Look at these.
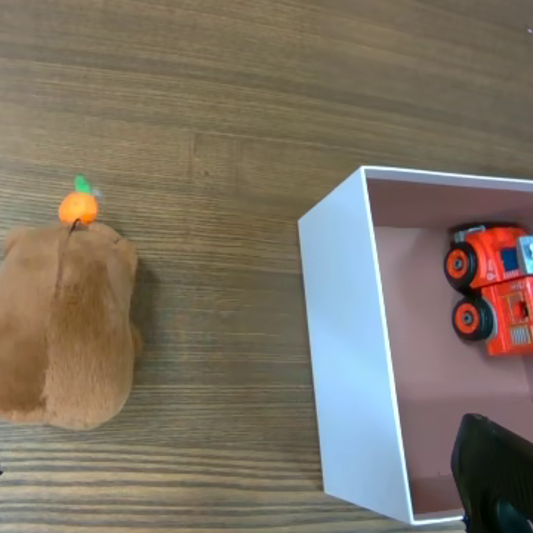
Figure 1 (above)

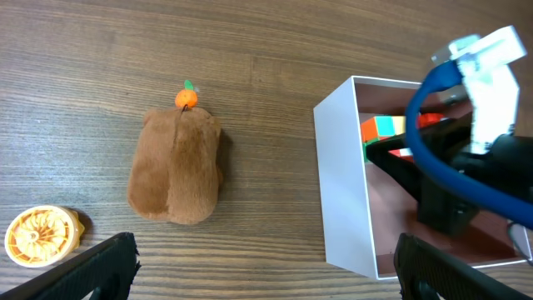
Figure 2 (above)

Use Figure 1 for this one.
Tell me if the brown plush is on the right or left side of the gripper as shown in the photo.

left

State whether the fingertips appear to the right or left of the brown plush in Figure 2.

right

